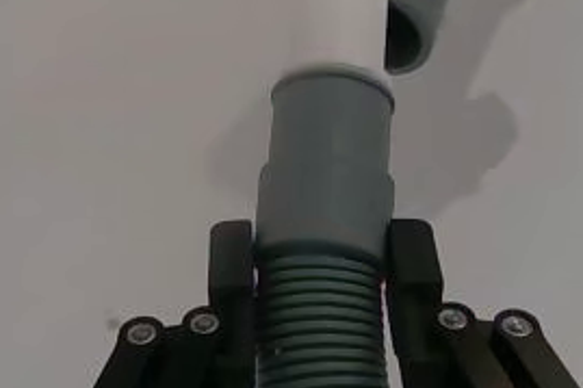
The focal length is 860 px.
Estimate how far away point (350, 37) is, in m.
0.17
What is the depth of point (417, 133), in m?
0.32
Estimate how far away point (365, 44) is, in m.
0.18
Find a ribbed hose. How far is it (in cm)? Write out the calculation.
Location: (324, 376)
Opposite edges: (258, 342), (382, 342)
Size in the image = 382 - 258 = 124 px
Physical size: about 2.2 cm
Depth = focal length * physical size / size in the image = 860 * 2.2 / 124 = 15.3 cm
